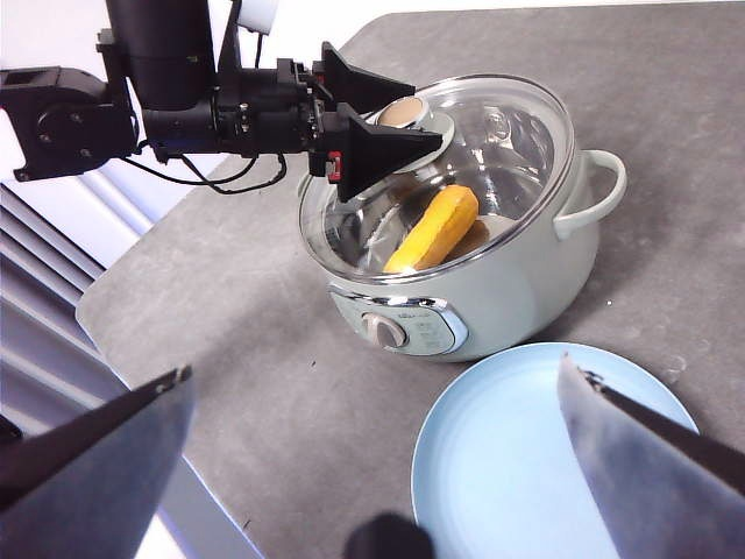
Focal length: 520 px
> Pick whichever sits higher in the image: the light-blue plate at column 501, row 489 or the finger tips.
The finger tips
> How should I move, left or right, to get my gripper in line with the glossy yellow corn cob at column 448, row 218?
Right
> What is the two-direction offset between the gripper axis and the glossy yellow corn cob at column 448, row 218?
Right by 6.1 centimeters and down by 4.8 centimeters
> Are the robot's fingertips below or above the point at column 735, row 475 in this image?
Above
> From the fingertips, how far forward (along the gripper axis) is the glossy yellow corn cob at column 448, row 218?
~34.2 centimeters
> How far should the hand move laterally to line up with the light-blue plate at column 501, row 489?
Right by 1.3 centimeters
